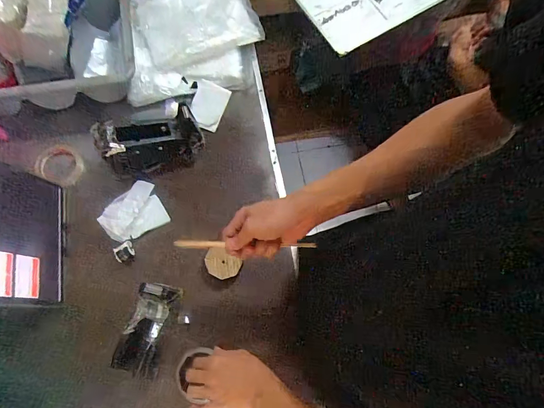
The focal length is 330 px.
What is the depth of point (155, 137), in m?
0.617
